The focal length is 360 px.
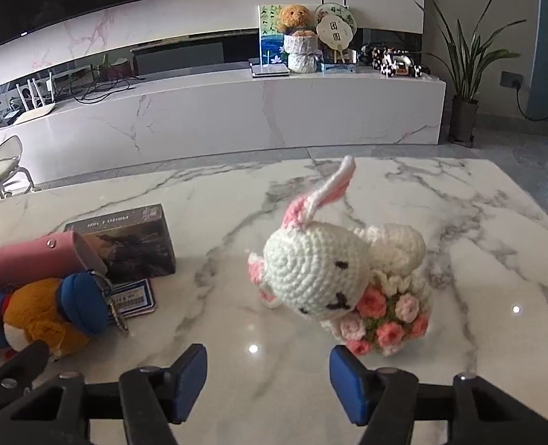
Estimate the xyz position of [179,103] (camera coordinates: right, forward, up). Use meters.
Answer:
(-0.365, 1.353, 0.470)

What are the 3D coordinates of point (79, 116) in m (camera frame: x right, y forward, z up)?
(-0.789, 1.310, 0.457)

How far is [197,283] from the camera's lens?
0.292 metres

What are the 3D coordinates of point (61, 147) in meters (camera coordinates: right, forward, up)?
(-0.904, 1.367, 0.344)

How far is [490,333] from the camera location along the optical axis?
23.3 cm

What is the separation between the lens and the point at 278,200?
1.285ft

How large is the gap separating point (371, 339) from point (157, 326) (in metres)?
0.153

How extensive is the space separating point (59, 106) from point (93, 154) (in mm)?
295

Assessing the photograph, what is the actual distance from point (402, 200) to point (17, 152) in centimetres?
147.4

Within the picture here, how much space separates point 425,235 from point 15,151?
4.940 ft

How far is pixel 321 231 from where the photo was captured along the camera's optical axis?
187 millimetres

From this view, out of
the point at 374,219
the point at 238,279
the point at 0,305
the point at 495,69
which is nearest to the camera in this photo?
the point at 0,305

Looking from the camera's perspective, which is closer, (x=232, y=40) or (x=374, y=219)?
(x=374, y=219)

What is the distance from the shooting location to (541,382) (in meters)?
0.191

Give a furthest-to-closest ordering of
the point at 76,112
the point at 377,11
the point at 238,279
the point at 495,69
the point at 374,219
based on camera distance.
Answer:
the point at 495,69
the point at 377,11
the point at 76,112
the point at 374,219
the point at 238,279

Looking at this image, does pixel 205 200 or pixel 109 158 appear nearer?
pixel 205 200

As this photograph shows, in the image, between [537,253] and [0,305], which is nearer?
[0,305]

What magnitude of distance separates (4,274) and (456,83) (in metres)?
1.787

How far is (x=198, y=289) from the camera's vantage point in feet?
0.937

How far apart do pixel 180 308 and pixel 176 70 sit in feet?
5.011

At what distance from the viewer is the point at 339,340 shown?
0.725 ft

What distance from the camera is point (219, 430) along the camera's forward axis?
7.34 inches

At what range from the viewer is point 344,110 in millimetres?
1437
